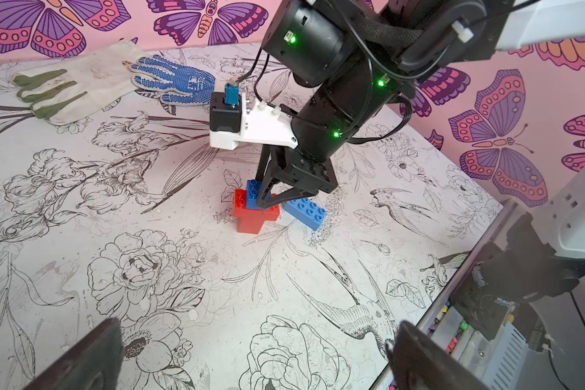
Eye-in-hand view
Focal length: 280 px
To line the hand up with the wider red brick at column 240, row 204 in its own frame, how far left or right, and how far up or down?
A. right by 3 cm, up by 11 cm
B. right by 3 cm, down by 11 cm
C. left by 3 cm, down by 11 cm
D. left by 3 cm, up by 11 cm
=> C
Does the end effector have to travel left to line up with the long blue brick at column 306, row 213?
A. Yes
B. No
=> B
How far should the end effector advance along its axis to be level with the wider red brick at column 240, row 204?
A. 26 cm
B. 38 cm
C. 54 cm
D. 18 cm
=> A
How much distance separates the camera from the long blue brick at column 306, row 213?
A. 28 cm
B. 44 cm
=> B
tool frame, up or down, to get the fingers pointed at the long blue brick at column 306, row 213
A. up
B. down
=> B
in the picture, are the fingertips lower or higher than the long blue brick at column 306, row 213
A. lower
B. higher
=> A
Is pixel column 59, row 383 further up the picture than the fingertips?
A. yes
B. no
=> B
